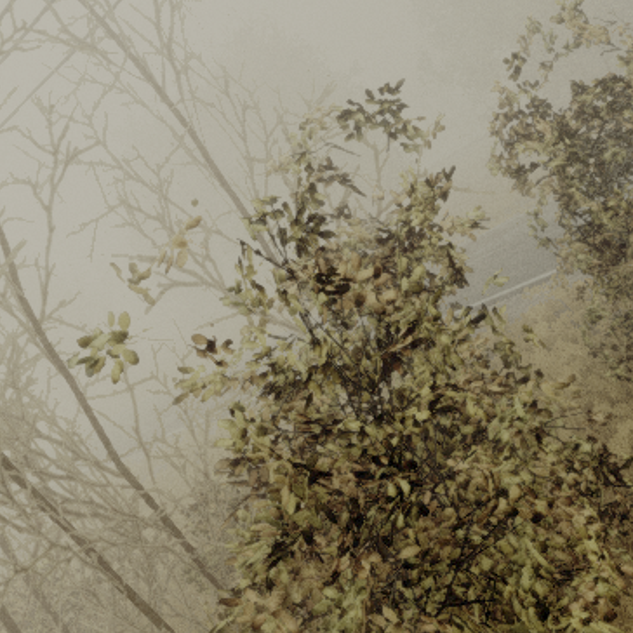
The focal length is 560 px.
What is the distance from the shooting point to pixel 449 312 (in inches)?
162

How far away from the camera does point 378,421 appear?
3.44 m

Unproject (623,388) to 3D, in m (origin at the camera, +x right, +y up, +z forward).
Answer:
(4.58, -1.01, 8.78)

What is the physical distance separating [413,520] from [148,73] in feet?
27.6

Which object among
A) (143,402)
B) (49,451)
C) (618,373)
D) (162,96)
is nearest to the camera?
(618,373)

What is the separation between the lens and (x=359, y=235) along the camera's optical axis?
531 centimetres

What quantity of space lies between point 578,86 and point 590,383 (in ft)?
14.9

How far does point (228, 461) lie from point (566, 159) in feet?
16.7

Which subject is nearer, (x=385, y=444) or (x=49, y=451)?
(x=385, y=444)

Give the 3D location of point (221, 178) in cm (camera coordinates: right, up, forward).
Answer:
(-166, 242, 930)

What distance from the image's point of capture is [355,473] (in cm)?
309

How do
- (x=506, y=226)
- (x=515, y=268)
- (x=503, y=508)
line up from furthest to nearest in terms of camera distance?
(x=506, y=226)
(x=515, y=268)
(x=503, y=508)

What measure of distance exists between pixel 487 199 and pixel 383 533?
25188 millimetres

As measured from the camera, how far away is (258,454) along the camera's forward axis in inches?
119

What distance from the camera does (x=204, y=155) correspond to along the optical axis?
919 cm

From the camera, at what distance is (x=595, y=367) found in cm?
1005

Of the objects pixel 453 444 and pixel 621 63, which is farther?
pixel 621 63

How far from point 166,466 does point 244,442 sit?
17.2 m

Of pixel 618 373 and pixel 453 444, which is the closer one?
pixel 453 444

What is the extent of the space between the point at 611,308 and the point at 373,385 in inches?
229

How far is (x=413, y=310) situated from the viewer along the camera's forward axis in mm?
4351
